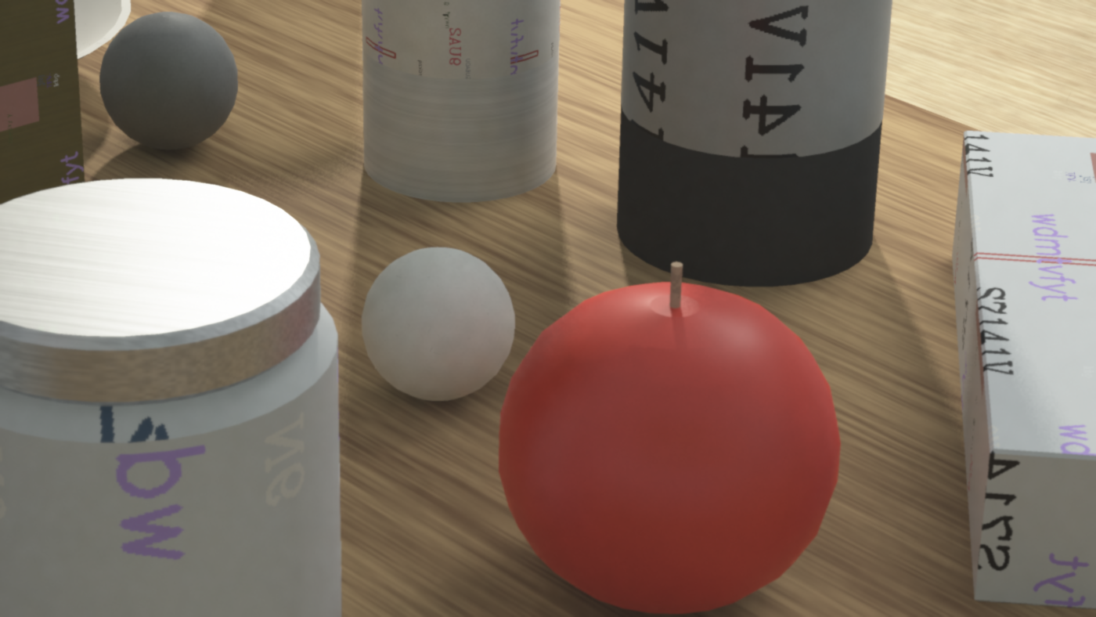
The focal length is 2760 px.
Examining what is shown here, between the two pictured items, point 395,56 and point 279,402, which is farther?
point 395,56

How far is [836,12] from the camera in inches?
29.63

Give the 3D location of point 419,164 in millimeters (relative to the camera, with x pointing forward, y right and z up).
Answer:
(829, -39, 43)

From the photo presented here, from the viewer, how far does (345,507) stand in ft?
2.202

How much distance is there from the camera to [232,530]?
539mm

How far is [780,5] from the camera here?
74.7cm

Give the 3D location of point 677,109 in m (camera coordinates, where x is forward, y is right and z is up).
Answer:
(0.769, 0.036, 0.056)

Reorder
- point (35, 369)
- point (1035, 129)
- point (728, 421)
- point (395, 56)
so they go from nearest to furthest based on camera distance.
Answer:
point (35, 369) < point (728, 421) < point (395, 56) < point (1035, 129)

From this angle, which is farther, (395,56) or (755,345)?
(395,56)

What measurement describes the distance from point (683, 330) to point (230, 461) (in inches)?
4.68

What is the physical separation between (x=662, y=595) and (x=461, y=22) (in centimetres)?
25.3

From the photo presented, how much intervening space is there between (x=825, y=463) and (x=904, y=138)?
0.960 feet

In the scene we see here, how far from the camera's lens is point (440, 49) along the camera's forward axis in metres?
0.811

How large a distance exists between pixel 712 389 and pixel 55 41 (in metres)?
0.246

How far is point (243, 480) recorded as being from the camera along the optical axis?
53.6 cm

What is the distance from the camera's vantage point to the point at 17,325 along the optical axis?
0.521m

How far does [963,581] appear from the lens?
647 mm
